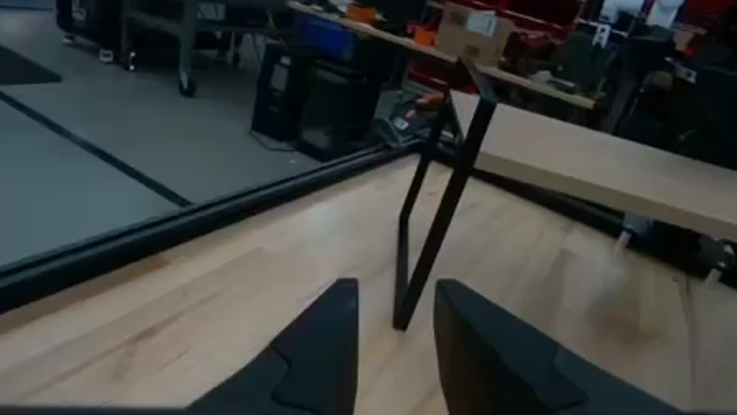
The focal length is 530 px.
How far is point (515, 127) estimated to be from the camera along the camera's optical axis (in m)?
0.430

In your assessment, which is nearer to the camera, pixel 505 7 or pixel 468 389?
pixel 468 389

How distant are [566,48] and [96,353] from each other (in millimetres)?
2984

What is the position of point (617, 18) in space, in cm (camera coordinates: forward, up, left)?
(250.0, 87.1, -115.1)

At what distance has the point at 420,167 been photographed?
56.9 cm

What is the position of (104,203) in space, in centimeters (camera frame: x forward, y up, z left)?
(209.4, 1.6, 105.7)

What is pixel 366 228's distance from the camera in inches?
20.97

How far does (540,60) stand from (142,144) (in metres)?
2.216

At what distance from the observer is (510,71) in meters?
2.926

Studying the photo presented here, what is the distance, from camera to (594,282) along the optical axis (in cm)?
56.2

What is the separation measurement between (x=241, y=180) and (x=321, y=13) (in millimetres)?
1177

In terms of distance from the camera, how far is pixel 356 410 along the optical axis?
1.023ft

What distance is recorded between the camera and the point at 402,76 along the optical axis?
399.7 centimetres

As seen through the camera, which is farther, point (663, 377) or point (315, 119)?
point (315, 119)

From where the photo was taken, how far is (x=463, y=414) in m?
0.087

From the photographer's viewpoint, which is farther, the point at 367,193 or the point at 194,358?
the point at 367,193

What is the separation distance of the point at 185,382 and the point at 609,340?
0.356m
